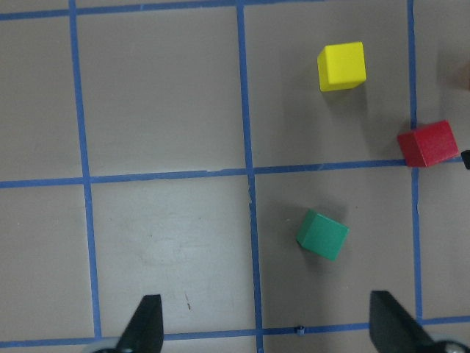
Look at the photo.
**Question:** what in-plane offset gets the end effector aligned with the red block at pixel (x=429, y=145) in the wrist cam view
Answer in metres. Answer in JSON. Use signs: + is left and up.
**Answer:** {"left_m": -0.241, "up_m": 0.069}

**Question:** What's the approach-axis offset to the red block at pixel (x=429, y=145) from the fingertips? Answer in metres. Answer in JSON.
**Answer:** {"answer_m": 0.293}

